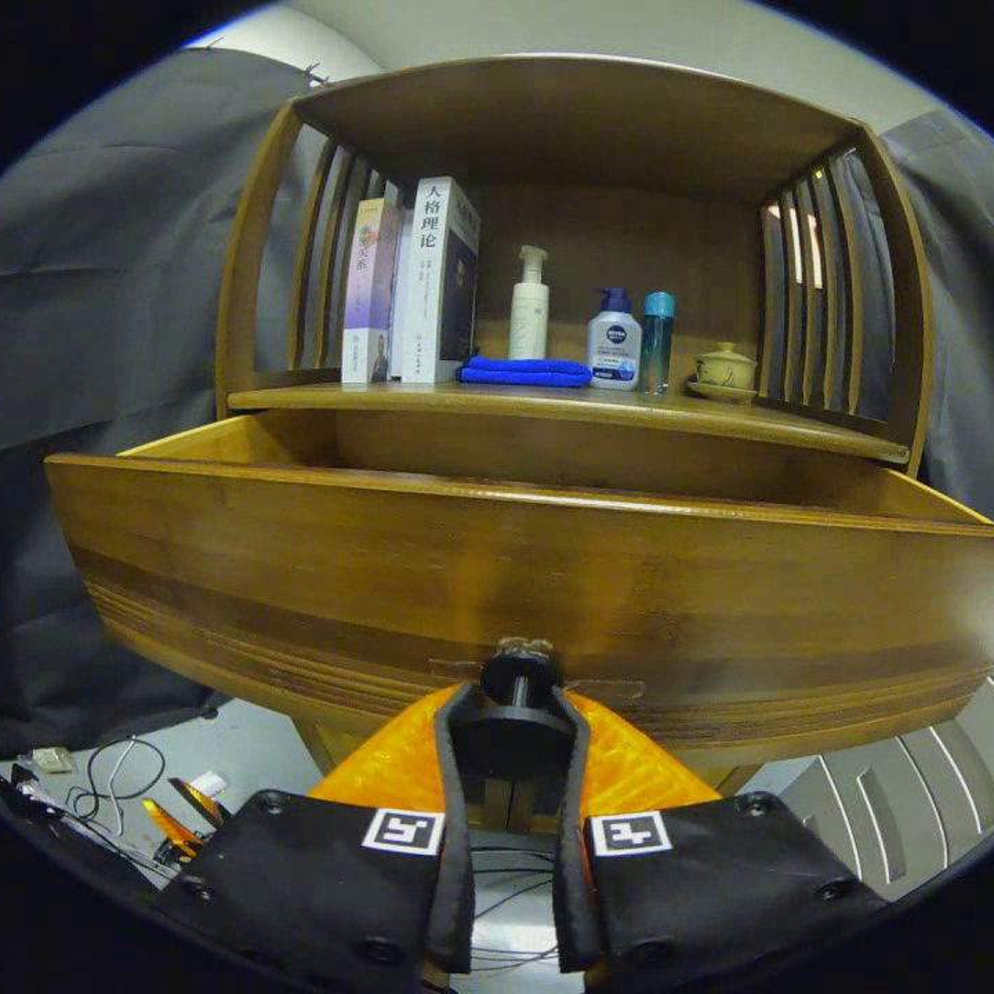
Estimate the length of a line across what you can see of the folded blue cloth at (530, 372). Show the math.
Physical span ~ 13.4 cm
Opposite edges: (459, 370), (591, 375)
Span in the image = sqrt((591 - 459)**2 + (375 - 370)**2) = 132 px
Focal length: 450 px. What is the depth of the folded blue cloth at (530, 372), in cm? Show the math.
Depth = focal length * physical span / span in the image = 450 * 13.4 / 132 = 45.7 cm
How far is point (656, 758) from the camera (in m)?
0.09
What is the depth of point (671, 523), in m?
0.12
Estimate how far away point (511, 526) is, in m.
0.13
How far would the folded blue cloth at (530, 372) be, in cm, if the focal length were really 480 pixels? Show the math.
Depth = focal length * physical span / span in the image = 480 * 13.4 / 132 = 48.7 cm
